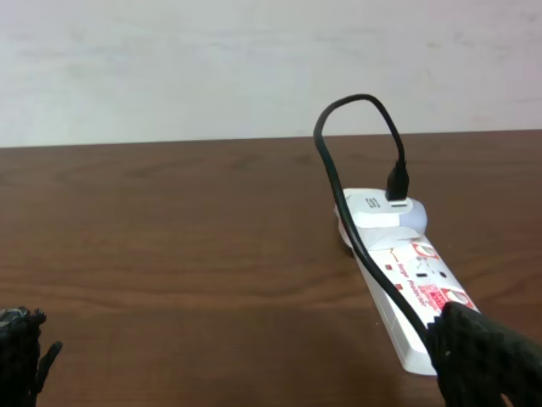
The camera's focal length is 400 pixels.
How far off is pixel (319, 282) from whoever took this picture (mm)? 352 mm
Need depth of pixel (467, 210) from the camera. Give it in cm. 45.5 cm
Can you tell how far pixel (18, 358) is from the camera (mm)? 76 mm
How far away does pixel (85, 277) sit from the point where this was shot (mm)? 347 mm
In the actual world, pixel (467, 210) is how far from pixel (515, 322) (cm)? 15.8 cm
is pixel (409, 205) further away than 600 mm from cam No
